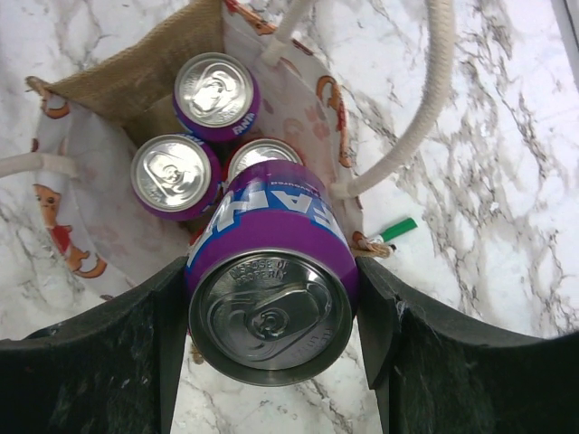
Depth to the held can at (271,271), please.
Approximately 11.2 cm.
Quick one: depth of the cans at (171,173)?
Estimated at 24.8 cm.
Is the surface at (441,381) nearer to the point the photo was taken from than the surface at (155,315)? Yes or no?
yes
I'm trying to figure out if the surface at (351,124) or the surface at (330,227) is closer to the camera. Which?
It looks like the surface at (330,227) is nearer.
